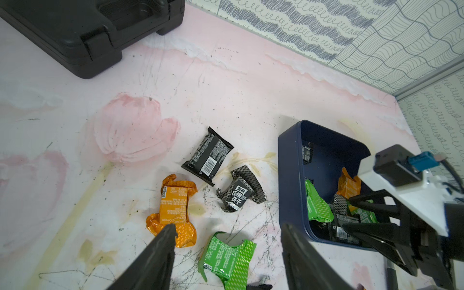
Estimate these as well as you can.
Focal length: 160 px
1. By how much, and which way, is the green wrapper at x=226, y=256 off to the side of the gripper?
0.3 cm left
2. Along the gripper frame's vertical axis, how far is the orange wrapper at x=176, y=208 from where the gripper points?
7.5 cm down
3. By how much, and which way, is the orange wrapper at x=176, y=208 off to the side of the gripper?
6.6 cm left
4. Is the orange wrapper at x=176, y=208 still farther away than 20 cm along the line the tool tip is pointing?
no
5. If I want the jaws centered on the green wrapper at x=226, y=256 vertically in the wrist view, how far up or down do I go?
12.5 cm down
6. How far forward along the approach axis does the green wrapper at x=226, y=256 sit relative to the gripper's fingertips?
5.9 cm
